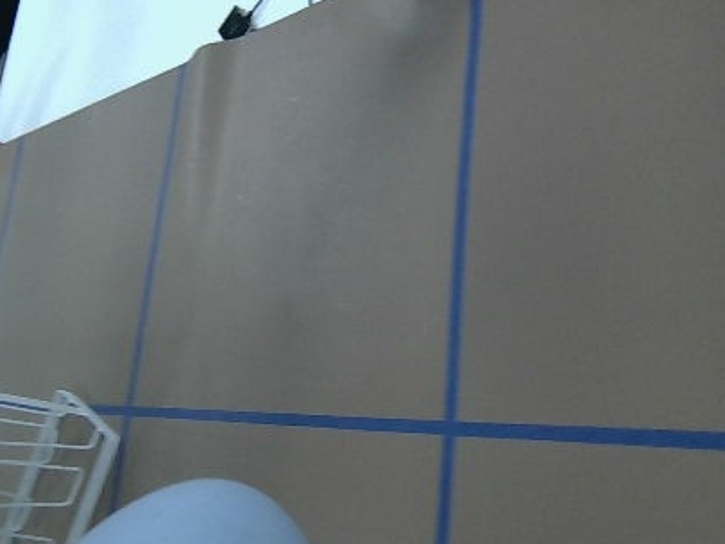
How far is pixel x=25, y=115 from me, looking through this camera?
about 145.9 cm
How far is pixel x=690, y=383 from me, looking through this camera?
about 47.8 cm
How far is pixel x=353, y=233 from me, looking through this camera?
about 68.3 cm
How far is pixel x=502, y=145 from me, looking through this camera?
about 60.9 cm
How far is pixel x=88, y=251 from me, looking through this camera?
about 97.1 cm
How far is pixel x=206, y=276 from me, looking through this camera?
about 80.2 cm
